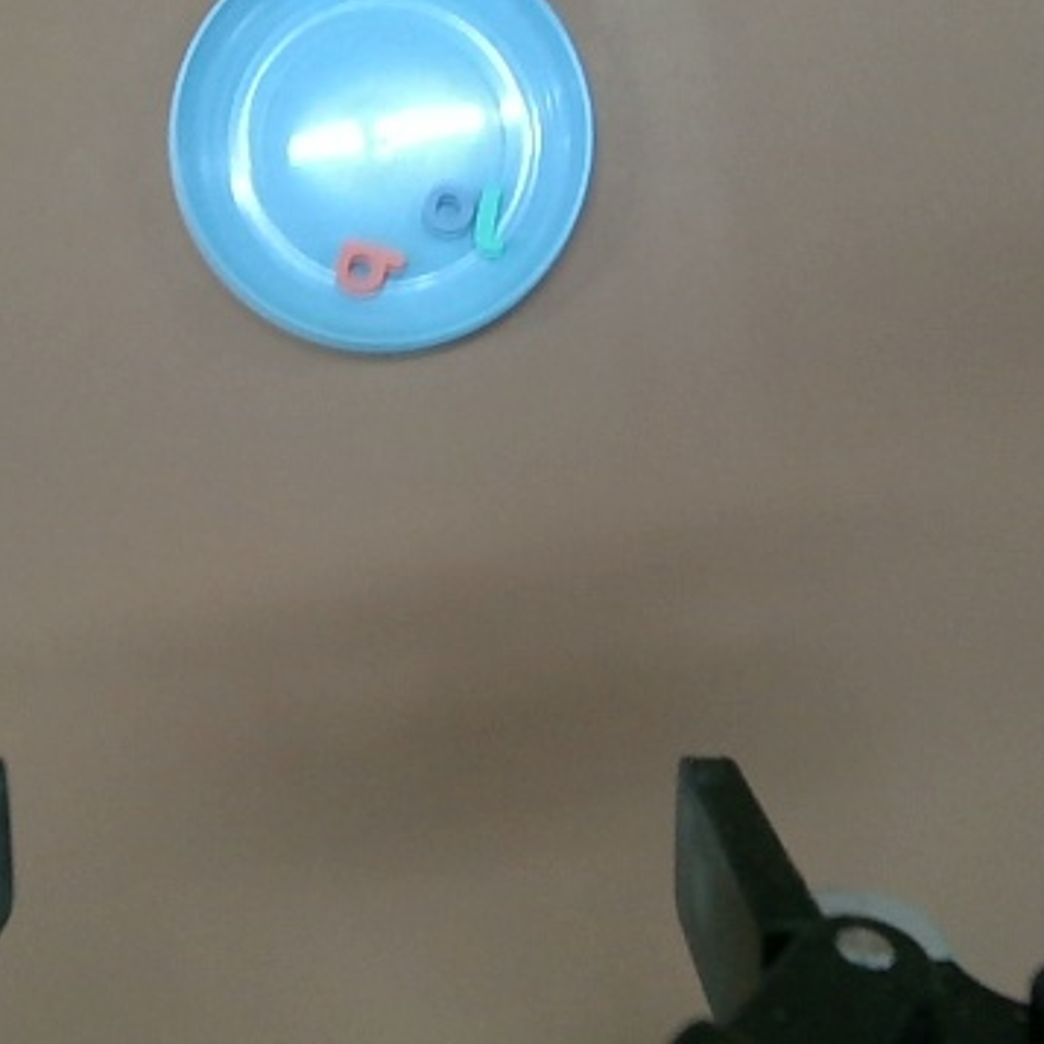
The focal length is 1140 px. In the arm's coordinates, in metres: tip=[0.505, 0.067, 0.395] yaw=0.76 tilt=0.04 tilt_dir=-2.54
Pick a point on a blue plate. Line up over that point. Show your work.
Blue plate: pixel (323, 80)
Where the gripper would land: (429, 416)
Error right in the picture ≈ -0.048 m
Error up in the picture ≈ 0.163 m
Picture right, in the arm's axes = (cos(yaw), sin(yaw)) = (cos(0.76), sin(0.76)) = (0.725, 0.689)
Picture up, in the arm's axes = (-sin(yaw), cos(yaw)) = (-0.689, 0.725)
Move = error right * picture right + error up * picture up = -0.048 * (0.725, 0.689) + 0.163 * (-0.689, 0.725) = (-0.147, 0.085) m
Goal = tip + move = (0.505, 0.067) + (-0.147, 0.085) = (0.358, 0.152) m
Length of the move = sqrt((-0.147)^2 + 0.085^2) = 0.170 m
Lined up to begin with (within 0.02 m)? 0.170 >= 0.02, so no
